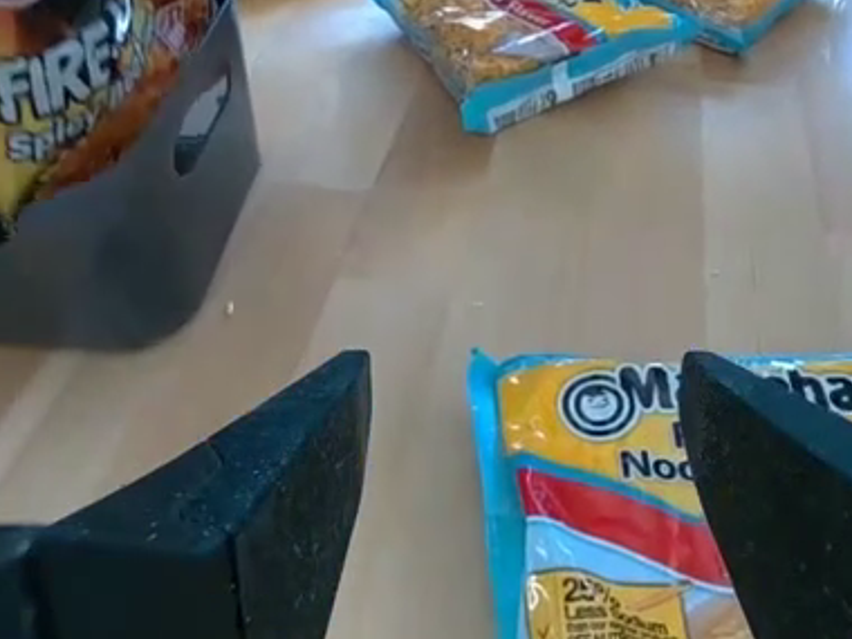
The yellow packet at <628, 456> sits 11 centimeters from the gripper's fingertips.
